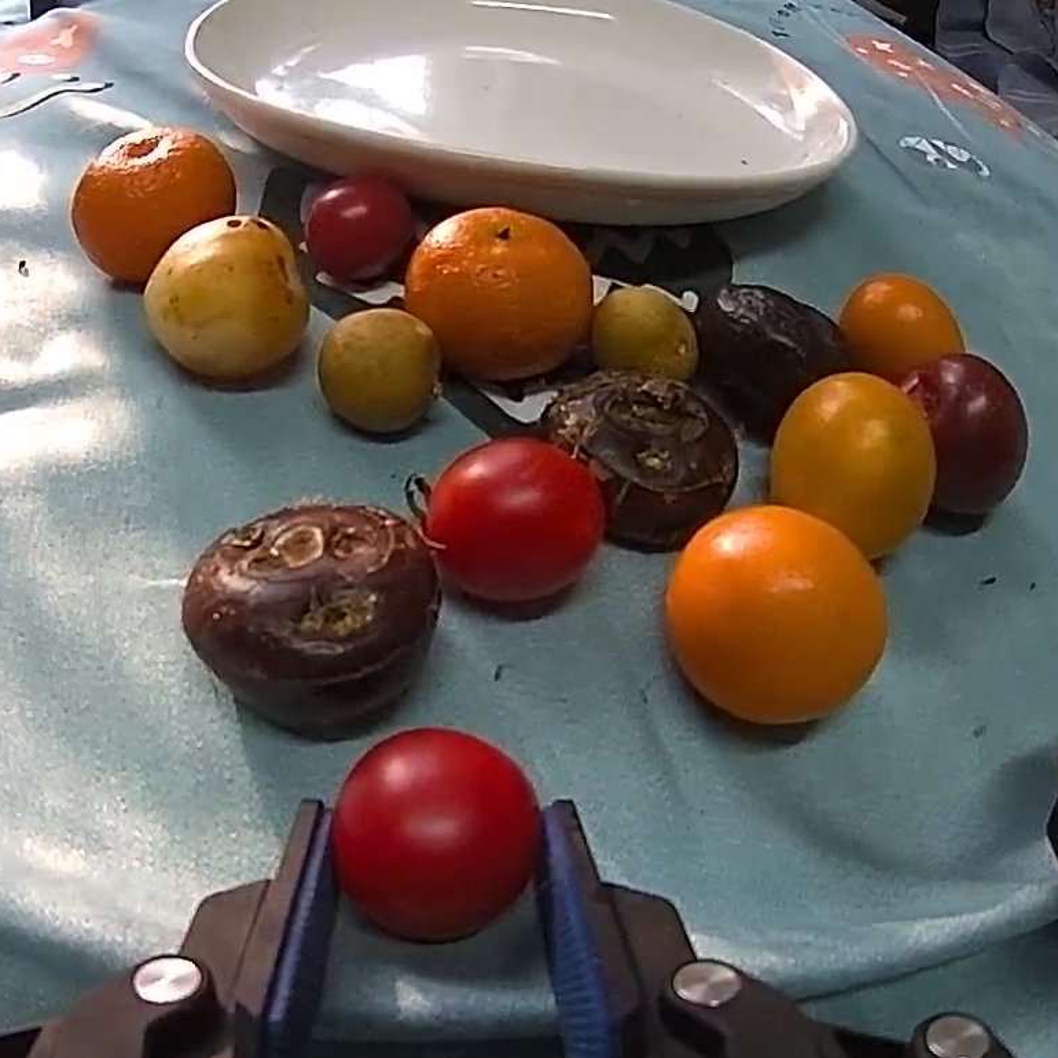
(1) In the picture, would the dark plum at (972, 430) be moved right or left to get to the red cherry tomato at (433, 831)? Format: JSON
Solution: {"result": "left"}
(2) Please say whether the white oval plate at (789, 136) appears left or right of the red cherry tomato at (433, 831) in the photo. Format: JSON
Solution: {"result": "right"}
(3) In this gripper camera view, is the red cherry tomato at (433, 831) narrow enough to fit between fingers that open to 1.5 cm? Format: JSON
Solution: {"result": false}
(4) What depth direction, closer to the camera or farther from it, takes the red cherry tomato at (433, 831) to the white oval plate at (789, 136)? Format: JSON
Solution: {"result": "farther"}
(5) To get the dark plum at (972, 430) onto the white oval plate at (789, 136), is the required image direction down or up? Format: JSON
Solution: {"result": "up"}
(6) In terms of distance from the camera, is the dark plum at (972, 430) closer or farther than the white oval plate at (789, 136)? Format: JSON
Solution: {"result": "closer"}
